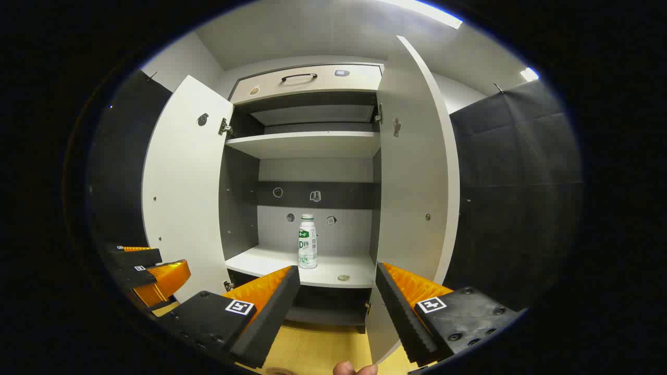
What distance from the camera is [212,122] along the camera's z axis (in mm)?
351

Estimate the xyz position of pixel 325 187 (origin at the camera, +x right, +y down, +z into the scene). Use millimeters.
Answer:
(-38, -20, 698)

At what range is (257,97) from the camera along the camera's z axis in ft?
1.37

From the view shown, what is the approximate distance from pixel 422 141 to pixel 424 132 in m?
0.01

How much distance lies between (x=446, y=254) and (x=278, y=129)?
786mm

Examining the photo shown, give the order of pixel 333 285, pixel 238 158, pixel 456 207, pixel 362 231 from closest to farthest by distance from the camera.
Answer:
pixel 456 207, pixel 333 285, pixel 238 158, pixel 362 231

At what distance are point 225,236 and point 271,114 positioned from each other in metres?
0.54

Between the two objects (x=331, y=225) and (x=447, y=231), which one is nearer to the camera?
(x=447, y=231)

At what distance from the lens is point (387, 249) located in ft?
1.01

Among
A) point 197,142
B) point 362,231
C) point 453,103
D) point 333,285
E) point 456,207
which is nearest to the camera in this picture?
point 456,207

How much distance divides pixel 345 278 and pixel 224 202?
466mm

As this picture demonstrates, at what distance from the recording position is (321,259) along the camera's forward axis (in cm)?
58.2

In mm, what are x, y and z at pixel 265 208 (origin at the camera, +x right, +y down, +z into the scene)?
(-310, 84, 701)

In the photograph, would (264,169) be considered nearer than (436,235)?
No

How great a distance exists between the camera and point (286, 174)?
70.6 centimetres

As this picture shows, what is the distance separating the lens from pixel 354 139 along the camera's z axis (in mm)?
447

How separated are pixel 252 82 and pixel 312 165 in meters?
0.47

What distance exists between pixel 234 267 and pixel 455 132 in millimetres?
1457

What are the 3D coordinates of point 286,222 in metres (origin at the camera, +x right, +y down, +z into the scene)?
(-0.211, 0.155, 0.696)

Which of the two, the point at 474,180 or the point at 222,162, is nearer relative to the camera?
the point at 222,162

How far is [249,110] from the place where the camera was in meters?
0.49

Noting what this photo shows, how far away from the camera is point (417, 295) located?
0.08 m

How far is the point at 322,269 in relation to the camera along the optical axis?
0.50 metres
